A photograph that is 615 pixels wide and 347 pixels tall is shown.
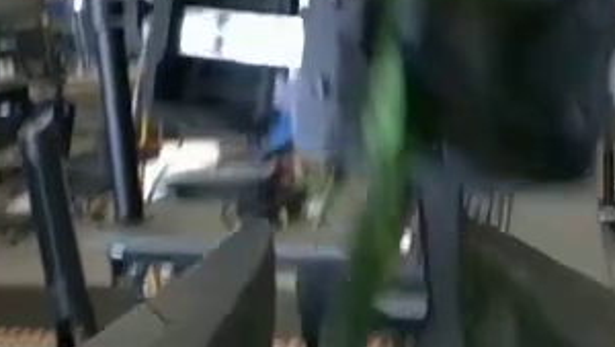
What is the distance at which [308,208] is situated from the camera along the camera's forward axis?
1.057 metres

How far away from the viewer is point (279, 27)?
0.637 ft

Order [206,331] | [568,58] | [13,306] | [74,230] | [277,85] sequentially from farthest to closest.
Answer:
[13,306]
[74,230]
[277,85]
[568,58]
[206,331]

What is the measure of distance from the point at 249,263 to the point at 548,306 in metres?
0.037

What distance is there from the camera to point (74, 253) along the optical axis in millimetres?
2419

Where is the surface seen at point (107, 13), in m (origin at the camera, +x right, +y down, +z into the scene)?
(-0.314, -0.252, 1.028)

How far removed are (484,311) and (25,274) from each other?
3.683m

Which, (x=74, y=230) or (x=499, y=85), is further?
(x=74, y=230)

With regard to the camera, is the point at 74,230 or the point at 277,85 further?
the point at 74,230

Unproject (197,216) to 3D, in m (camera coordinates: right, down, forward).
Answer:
(-0.181, 0.070, 1.106)

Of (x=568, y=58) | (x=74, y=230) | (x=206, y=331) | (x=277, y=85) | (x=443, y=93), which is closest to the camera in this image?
(x=206, y=331)

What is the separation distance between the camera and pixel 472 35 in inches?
4.63

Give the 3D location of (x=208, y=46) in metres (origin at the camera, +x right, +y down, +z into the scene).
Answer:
(-0.030, -0.039, 0.199)

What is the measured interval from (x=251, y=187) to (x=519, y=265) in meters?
1.059

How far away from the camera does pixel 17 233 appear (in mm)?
4025

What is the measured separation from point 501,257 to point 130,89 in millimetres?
1049

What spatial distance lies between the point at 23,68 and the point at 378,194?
166.70 inches

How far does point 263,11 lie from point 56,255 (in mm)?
2386

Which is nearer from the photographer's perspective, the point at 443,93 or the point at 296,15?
the point at 443,93

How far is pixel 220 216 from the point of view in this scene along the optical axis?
1.096 metres

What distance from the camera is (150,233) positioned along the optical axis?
3.489ft

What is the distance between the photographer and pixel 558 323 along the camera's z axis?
0.237 feet

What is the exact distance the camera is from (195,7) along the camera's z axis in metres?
0.198
